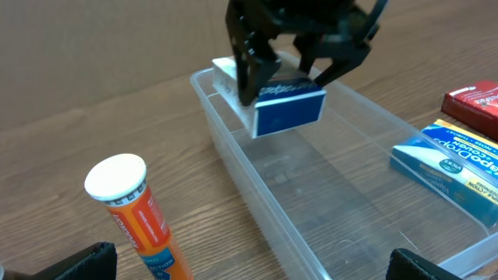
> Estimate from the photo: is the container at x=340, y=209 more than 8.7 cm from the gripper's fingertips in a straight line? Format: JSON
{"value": true}
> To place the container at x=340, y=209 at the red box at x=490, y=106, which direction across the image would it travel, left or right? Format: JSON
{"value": "right"}
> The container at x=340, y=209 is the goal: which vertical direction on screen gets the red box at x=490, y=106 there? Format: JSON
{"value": "down"}
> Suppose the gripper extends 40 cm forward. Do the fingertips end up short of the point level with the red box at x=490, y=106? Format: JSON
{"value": false}
